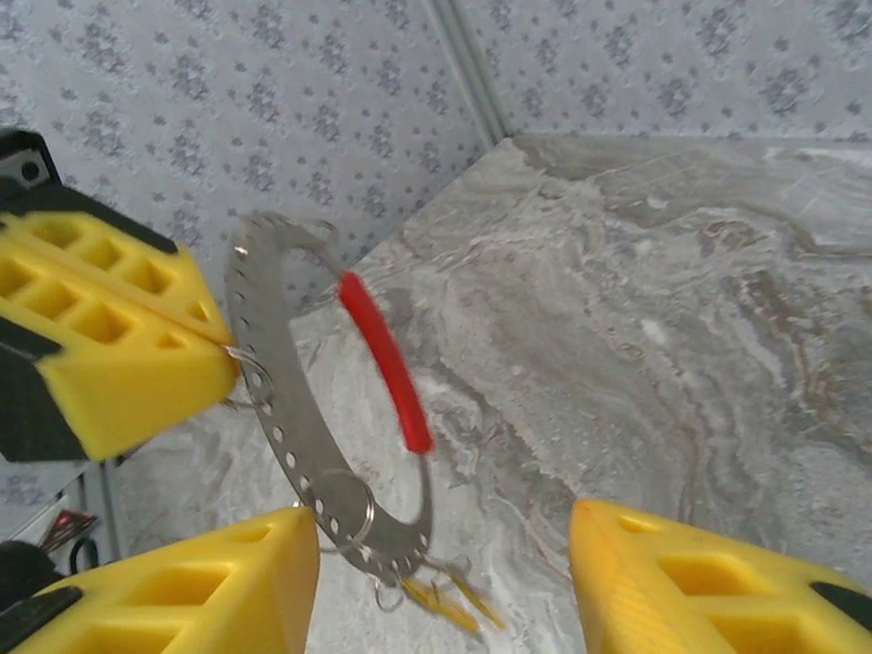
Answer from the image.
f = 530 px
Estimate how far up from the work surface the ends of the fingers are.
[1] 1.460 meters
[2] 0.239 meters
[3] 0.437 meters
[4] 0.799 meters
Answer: [2]
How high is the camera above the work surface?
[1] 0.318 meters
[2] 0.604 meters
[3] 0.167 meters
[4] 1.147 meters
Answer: [1]
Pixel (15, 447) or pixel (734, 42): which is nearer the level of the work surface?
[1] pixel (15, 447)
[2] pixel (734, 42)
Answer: [2]
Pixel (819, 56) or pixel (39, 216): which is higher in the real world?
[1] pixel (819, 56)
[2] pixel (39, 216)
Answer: [2]
